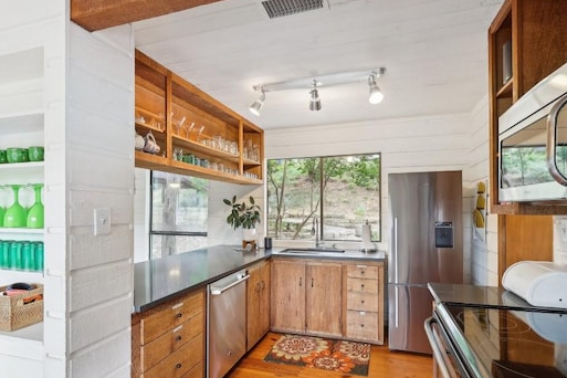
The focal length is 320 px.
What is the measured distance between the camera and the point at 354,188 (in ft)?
12.5

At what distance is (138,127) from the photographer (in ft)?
7.25

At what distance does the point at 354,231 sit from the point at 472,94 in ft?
5.93

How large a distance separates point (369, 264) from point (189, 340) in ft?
6.02

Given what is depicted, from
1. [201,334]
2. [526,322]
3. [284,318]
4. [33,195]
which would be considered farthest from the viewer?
[284,318]

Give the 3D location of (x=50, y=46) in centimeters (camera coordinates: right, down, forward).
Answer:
(-95, -58, 136)

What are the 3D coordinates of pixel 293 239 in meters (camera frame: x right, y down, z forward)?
(0.12, 0.63, 3.97)

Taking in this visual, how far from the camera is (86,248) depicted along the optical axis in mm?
1370

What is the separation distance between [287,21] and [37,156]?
136 cm

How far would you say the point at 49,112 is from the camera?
1337 mm

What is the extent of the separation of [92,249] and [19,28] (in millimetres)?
995

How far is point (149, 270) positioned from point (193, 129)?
48.4 inches

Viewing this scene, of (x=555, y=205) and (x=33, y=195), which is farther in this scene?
(x=33, y=195)

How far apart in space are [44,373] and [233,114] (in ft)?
8.28

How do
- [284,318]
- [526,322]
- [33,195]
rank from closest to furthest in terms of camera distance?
[526,322]
[33,195]
[284,318]

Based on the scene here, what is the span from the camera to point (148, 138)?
2.14 m

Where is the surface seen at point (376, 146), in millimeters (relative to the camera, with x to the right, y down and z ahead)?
(1049, -473, 3692)

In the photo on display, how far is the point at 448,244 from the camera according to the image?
2883 millimetres

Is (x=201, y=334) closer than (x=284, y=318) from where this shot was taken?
Yes

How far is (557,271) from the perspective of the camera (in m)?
1.43

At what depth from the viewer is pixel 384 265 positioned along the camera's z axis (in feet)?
10.3

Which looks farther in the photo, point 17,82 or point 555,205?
point 17,82

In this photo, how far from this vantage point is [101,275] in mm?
1427
